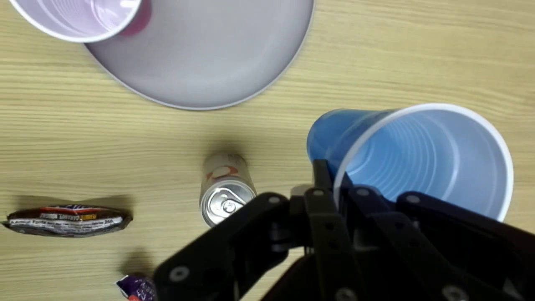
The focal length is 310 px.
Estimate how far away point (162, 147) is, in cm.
37.0
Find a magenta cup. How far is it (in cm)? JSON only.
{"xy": [80, 21], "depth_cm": 25.9}
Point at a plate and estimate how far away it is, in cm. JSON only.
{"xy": [214, 48], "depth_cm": 35.1}
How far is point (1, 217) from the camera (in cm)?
35.3
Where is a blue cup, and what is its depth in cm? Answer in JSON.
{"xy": [428, 149], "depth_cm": 19.0}
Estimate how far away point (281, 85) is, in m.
0.380
